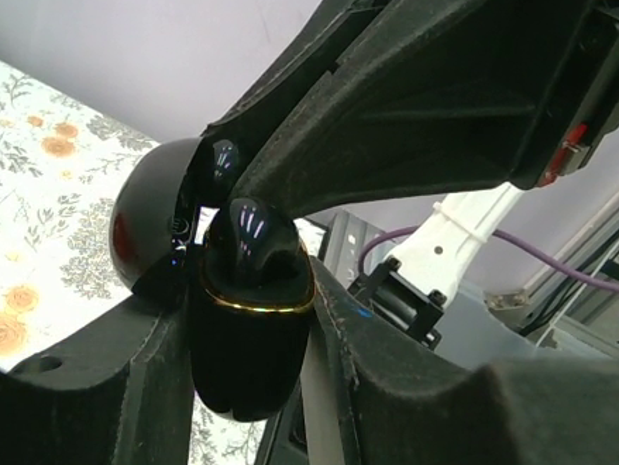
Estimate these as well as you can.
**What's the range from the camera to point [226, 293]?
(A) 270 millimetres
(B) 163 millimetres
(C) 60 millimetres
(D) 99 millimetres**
D

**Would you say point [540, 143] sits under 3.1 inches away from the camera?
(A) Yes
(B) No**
B

